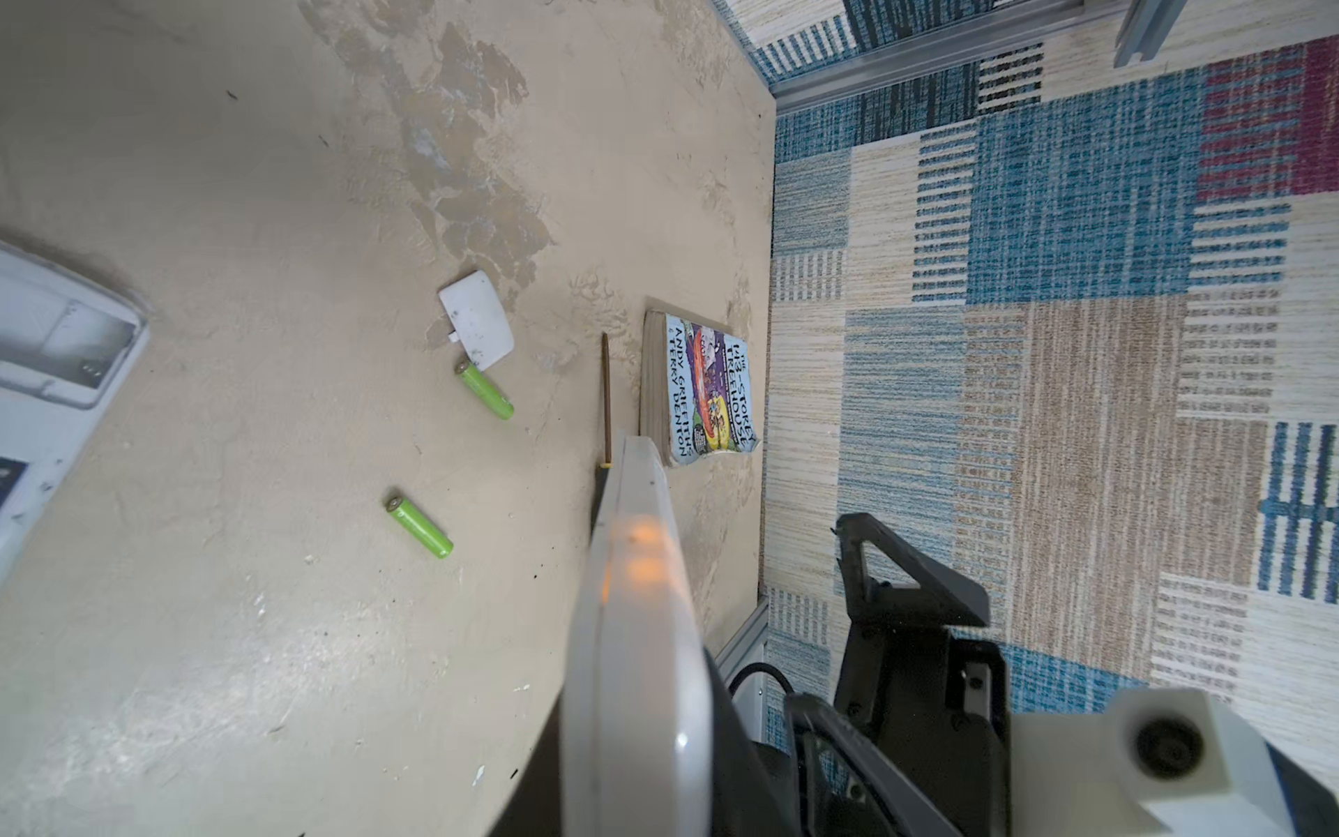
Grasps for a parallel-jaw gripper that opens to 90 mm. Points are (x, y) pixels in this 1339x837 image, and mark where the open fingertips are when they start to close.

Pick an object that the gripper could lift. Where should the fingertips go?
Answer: [[393, 555], [436, 502]]

